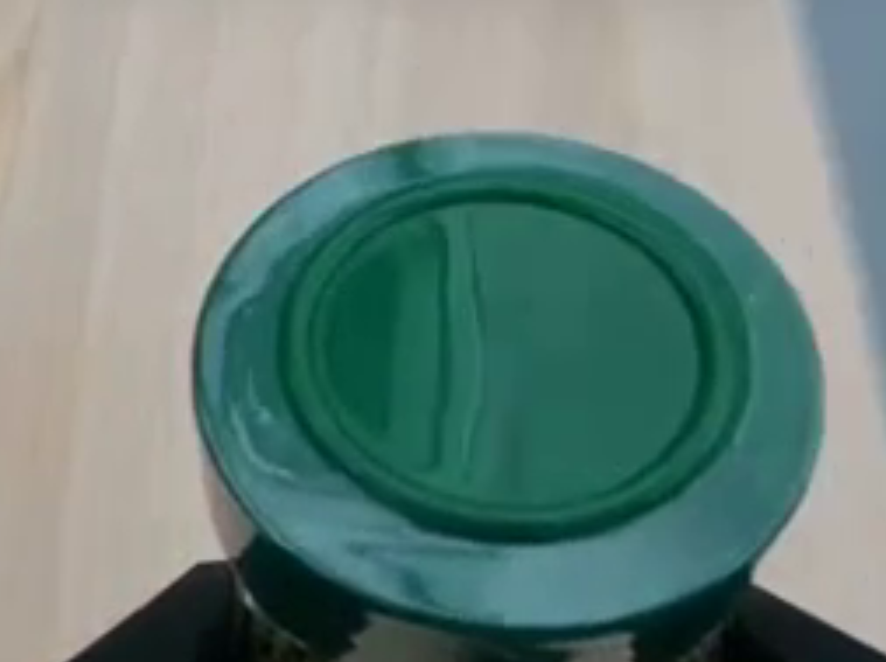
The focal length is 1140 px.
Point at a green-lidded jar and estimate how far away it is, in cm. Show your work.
Position in the image: (509, 380)
Endpoints: (222, 534), (775, 534)
Size in pixels = 775 − 222 = 553 px
True size ≈ 3.7 cm
Distance = focal length × true size ÷ size in pixels = 1140 × 3.7 ÷ 553 = 7.6 cm
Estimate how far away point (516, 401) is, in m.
0.078
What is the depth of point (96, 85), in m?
0.272
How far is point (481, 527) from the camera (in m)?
0.073
